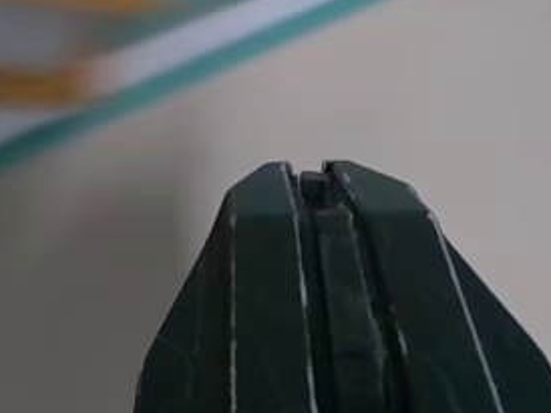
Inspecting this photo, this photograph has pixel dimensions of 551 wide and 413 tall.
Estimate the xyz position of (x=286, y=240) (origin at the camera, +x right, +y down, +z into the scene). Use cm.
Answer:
(0.1, 0.3, 7.3)

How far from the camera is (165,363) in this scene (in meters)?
0.065

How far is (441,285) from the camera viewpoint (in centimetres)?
7.0

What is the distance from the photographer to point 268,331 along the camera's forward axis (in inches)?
2.54

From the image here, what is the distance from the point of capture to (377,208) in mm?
77

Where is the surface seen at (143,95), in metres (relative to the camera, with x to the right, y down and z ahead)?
(-0.027, -0.023, 0.161)

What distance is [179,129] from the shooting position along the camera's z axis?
16.2 cm

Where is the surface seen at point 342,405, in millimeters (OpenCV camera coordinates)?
(5, 15, 62)

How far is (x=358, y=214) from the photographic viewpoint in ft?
0.254

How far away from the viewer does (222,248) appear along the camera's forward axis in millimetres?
74

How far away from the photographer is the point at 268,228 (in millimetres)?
74

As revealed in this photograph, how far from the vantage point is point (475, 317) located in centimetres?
6.9
